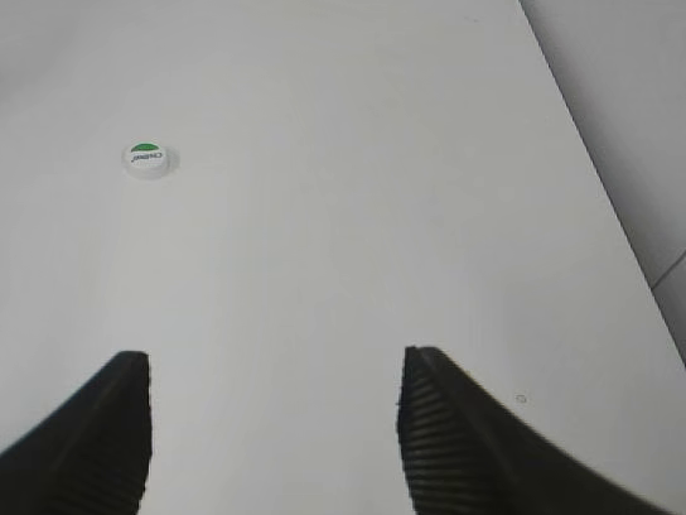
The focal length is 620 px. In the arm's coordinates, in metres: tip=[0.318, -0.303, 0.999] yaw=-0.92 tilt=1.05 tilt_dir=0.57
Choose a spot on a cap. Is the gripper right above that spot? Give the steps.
Cap: at (149, 159)
Spot straight below the gripper: below the picture
Error right in the picture: about -0.065 m
Error up in the picture: about 0.309 m
Picture right, in the arm's axes = (cos(yaw), sin(yaw)) = (cos(-0.92), sin(-0.92)) = (0.606, -0.796)
Picture up, in the arm's axes = (-sin(yaw), cos(yaw)) = (0.796, 0.606)
Move = error right * picture right + error up * picture up = -0.065 * (0.606, -0.796) + 0.309 * (0.796, 0.606) = (0.207, 0.239) m
Goal = tip + move = (0.318, -0.303) + (0.207, 0.239) = (0.525, -0.064) m
Length of the move = sqrt(0.207^2 + 0.239^2) = 0.316 m
Lined up (within 0.02 m)? 0.316 >= 0.02, so no
